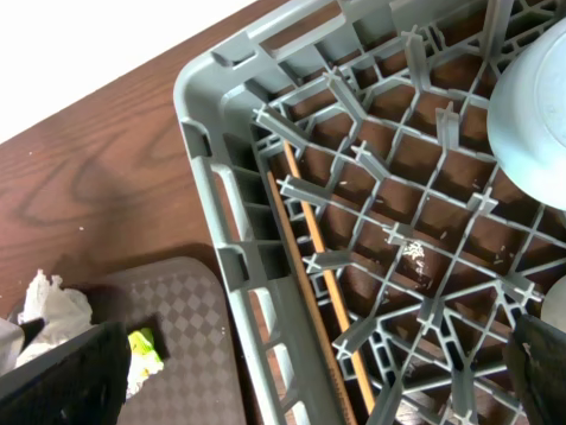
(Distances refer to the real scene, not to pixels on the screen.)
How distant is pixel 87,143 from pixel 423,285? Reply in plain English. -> Roughly 39.7 cm.
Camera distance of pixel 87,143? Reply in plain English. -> Roughly 45.8 cm.
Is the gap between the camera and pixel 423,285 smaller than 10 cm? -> No.
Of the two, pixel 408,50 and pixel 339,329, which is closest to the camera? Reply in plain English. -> Pixel 408,50 is closer to the camera.
